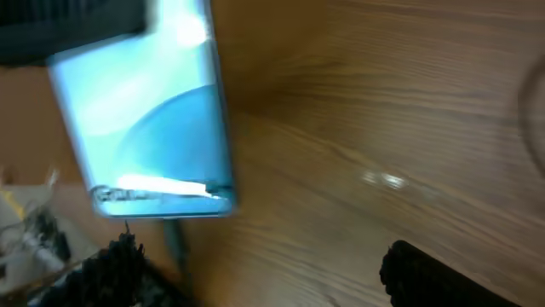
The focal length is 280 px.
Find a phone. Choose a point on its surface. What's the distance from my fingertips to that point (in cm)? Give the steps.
Where the fingertips would meet: pixel (269, 254), depth ≈ 9.5 cm
Phone: pixel (137, 83), depth ≈ 11.7 cm
Ahead = object depth - fingertip depth = 11.7 - 9.5 = 2.2 cm
Right of the fingertips ≈ -5.6 cm
Down from the fingertips ≈ -6.4 cm
Distance = √(ahead² + right² + down²) = √(2.2² + (-5.6)² + (-6.4)²) = 8.8 cm
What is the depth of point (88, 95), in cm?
12.1
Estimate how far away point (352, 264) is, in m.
0.393
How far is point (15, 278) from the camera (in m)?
2.842
